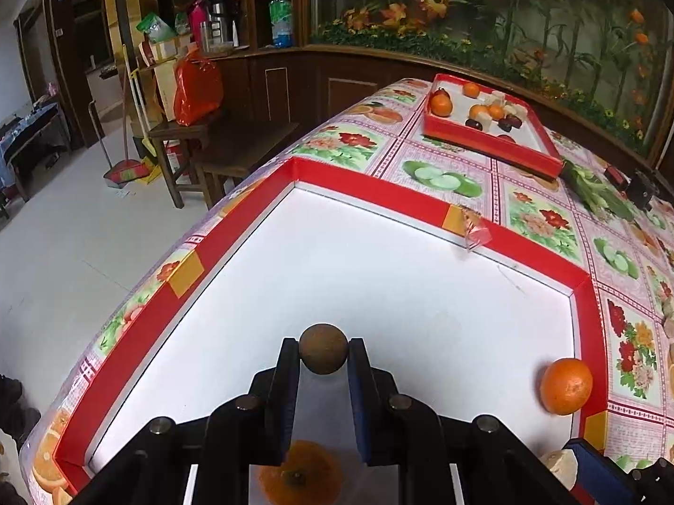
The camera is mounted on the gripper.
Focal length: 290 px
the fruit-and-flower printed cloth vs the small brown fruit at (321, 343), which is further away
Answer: I think the fruit-and-flower printed cloth.
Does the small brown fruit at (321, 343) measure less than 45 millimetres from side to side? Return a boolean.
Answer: True
